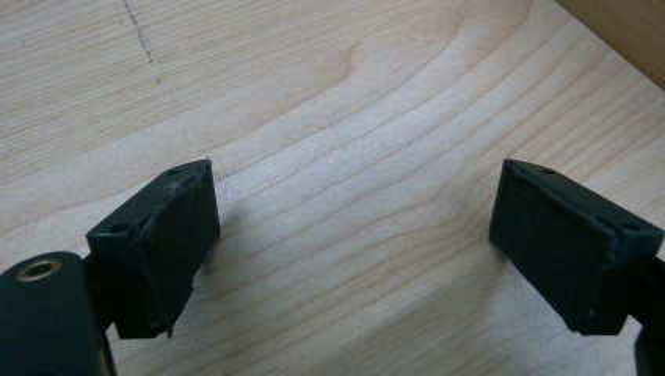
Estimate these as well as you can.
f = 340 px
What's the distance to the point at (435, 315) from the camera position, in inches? 3.5 inches
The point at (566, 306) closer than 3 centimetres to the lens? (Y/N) N
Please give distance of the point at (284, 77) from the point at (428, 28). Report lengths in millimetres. 61 millimetres
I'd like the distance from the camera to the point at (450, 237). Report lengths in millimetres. 98 millimetres
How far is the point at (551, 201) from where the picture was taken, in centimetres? 6.8 centimetres
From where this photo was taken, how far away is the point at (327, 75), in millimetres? 123 millimetres
